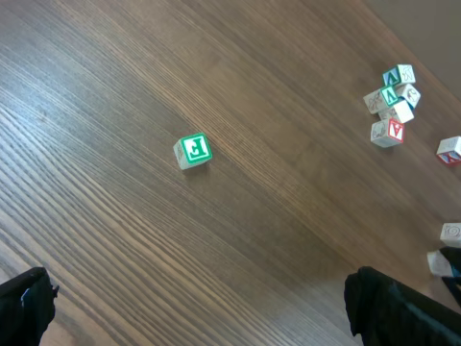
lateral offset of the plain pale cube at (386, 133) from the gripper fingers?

25.7 cm to the right

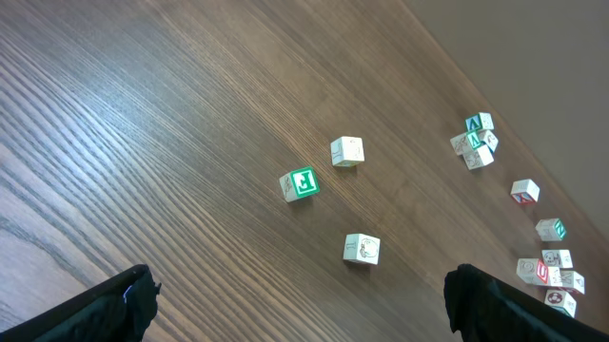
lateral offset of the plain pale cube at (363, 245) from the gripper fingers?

6.6 cm to the right

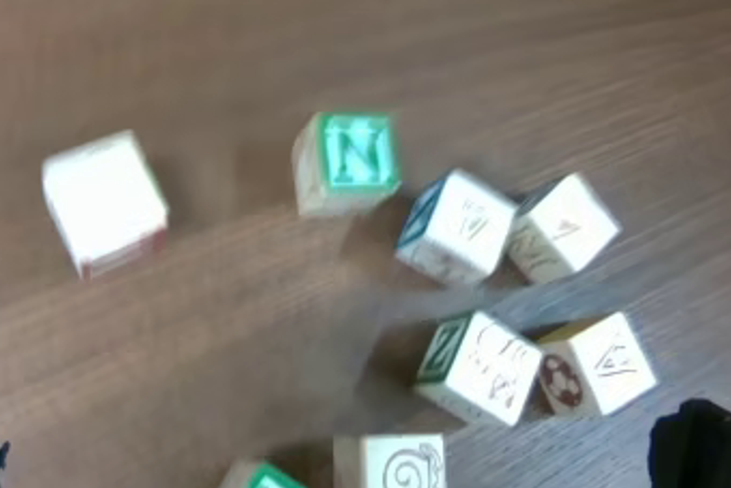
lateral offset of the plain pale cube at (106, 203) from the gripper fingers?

7.2 cm to the left

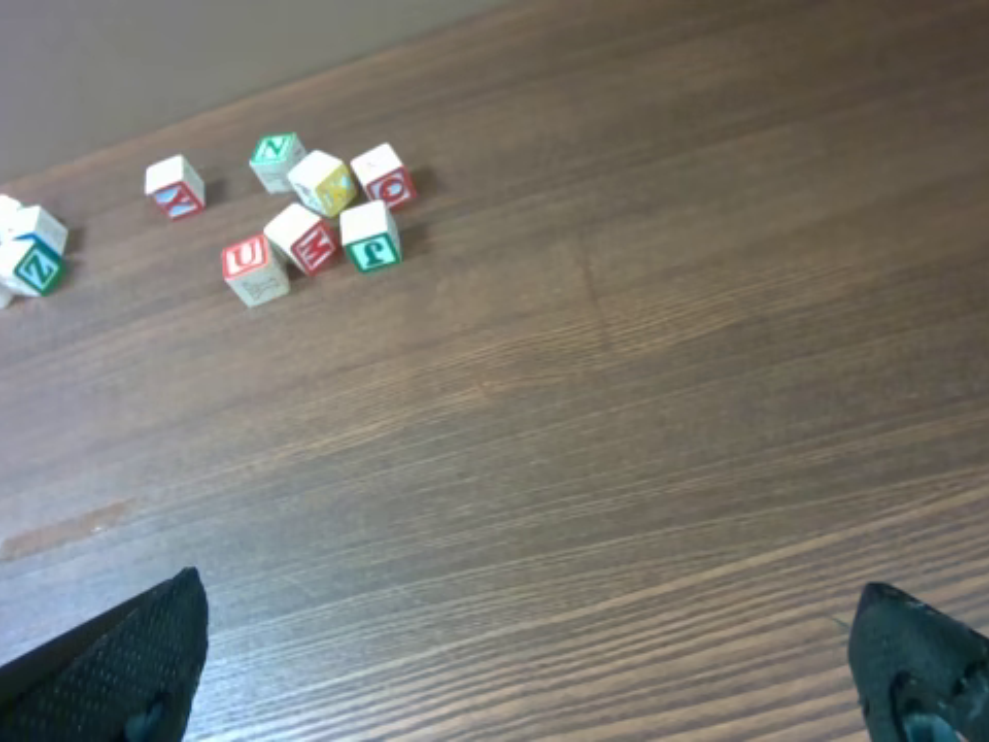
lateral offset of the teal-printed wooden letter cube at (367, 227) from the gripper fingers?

10.4 cm to the left

